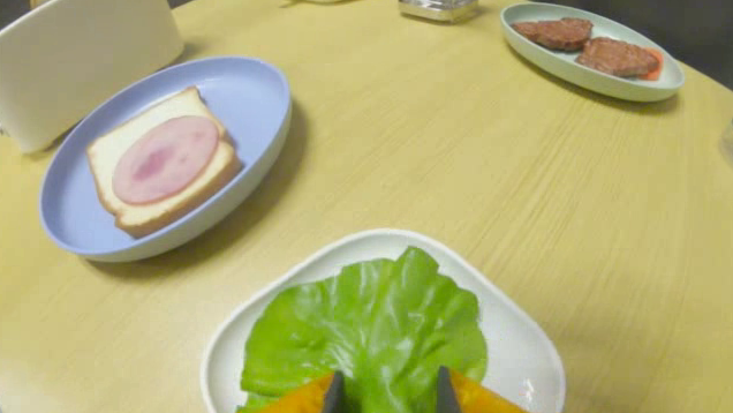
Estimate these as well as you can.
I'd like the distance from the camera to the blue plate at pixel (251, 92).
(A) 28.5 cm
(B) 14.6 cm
A
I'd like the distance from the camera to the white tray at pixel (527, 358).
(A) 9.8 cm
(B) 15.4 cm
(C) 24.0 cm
B
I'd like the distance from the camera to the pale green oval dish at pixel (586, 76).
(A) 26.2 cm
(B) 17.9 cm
A
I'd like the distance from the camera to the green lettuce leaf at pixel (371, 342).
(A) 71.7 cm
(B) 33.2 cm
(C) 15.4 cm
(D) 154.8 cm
C
